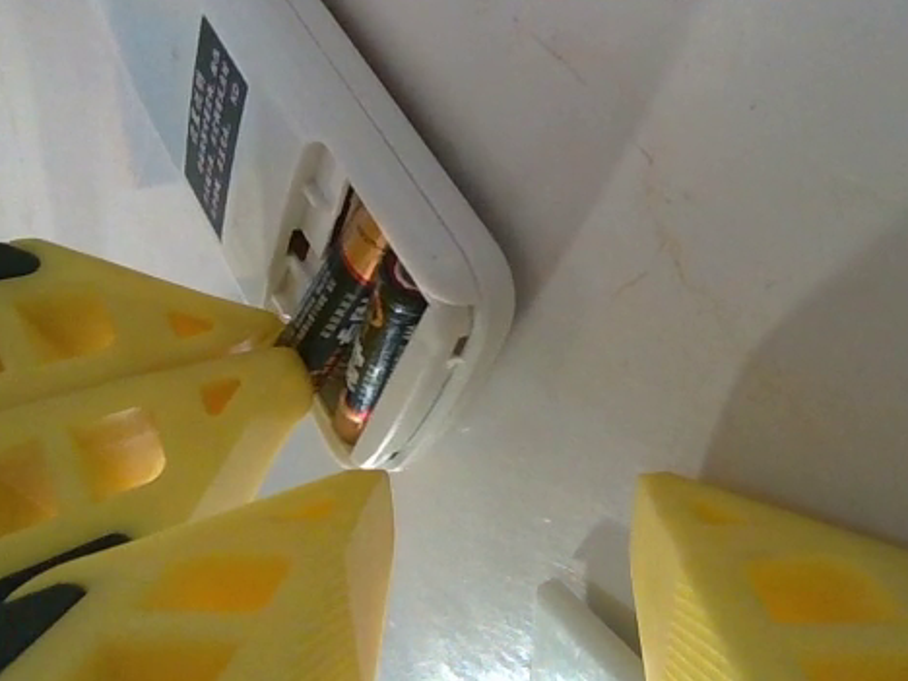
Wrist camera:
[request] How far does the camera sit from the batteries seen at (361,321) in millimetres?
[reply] 106 mm.
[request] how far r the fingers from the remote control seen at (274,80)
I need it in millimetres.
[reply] 65 mm.
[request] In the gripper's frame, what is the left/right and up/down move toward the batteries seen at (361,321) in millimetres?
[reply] Left: 21 mm, up: 14 mm.
